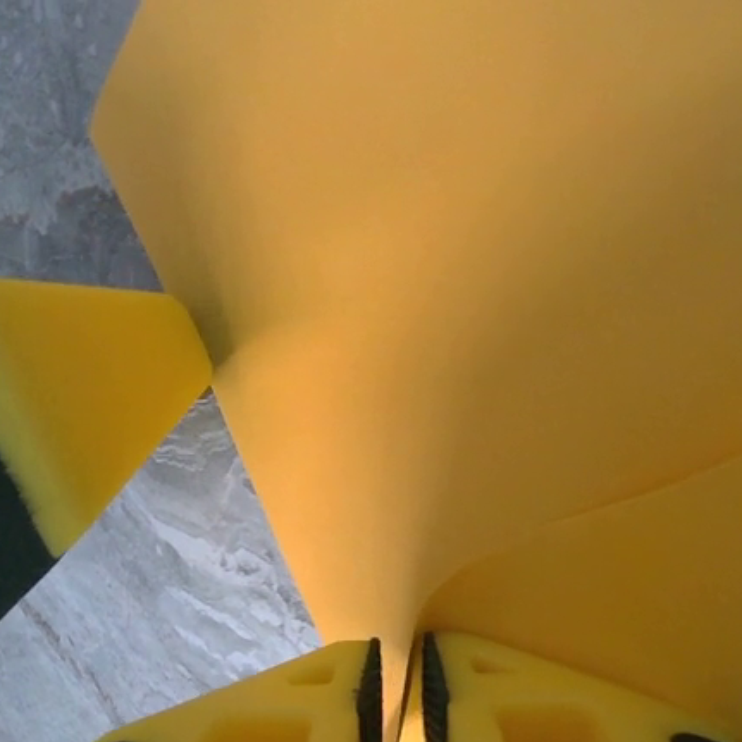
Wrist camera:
Q: Using the camera on my hand, how far up or down is the paper at (532, 293) from where I point, in metres? Count up as positive.
A: 0.053
Q: Depth reading at the paper at (532, 293), in metres?
A: 0.072
Q: If you want to line up with the paper at (532, 293), is it a left or a right move?
A: right
